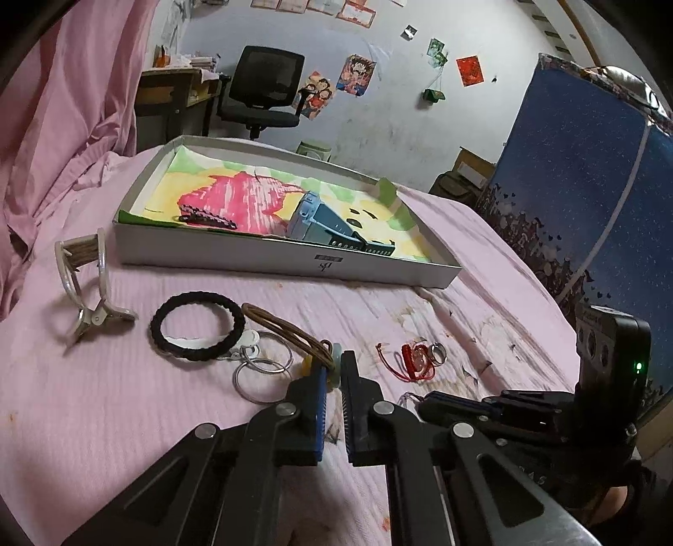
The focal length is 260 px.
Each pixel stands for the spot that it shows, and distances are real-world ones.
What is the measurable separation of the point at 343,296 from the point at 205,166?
259 millimetres

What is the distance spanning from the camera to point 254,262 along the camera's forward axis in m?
0.180

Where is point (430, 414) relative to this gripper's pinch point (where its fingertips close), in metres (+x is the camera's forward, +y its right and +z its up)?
(0.022, 0.067, -0.048)

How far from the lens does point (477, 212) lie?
1.334 m

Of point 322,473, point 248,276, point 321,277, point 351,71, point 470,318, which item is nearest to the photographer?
point 322,473

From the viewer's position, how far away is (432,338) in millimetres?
218

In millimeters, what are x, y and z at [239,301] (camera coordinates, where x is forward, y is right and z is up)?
(160, -60, -6)

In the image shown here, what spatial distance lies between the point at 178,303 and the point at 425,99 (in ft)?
8.544

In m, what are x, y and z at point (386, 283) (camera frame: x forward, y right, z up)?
(0.251, 0.053, 0.009)

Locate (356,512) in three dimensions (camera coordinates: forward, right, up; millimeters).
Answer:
(78, 10, -92)

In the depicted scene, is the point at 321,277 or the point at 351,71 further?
the point at 351,71

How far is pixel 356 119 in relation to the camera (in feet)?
6.008

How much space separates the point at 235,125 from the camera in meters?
1.586

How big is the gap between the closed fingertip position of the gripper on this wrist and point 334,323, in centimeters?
4.9

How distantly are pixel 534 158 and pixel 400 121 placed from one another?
1410mm

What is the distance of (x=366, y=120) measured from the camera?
6.103 feet

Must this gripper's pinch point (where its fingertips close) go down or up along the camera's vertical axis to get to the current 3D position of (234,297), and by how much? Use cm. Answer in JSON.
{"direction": "up", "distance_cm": 3.2}

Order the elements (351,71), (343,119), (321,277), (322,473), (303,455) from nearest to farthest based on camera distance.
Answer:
(303,455) < (322,473) < (321,277) < (351,71) < (343,119)

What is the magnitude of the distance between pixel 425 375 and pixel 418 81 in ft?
8.296

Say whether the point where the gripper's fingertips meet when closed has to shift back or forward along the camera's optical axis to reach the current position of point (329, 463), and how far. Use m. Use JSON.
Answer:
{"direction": "back", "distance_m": 0.036}

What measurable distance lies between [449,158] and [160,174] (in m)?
2.891

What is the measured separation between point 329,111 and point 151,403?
7.359ft

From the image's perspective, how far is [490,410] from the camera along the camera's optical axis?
13.8 cm

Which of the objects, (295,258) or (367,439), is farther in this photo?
(295,258)

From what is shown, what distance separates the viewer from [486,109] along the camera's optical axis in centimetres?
191.1

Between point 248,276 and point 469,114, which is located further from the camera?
point 469,114

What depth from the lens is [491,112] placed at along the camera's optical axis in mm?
1942
